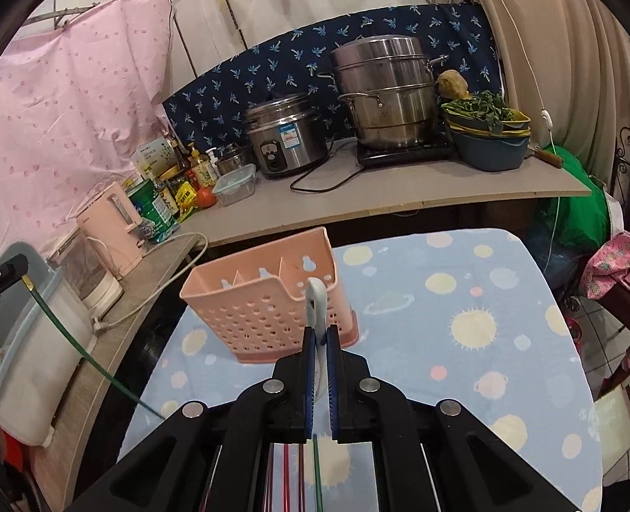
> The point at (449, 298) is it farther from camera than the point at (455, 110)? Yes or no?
No.
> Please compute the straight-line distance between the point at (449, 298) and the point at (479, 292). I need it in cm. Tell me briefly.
Around 4.8 centimeters.
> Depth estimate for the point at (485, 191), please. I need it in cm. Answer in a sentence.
The point at (485, 191) sits about 46.1 centimeters away.
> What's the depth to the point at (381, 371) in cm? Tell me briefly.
28.0 centimeters from the camera.
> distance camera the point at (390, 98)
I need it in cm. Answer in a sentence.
The camera is 54.2 centimeters from the point at (390, 98).
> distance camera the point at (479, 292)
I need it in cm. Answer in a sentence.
It's about 31.4 centimeters away.
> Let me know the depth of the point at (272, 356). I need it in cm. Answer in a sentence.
That's 33.8 centimeters.
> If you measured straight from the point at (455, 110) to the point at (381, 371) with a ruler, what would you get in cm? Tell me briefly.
Somewhere around 59.0 centimeters.
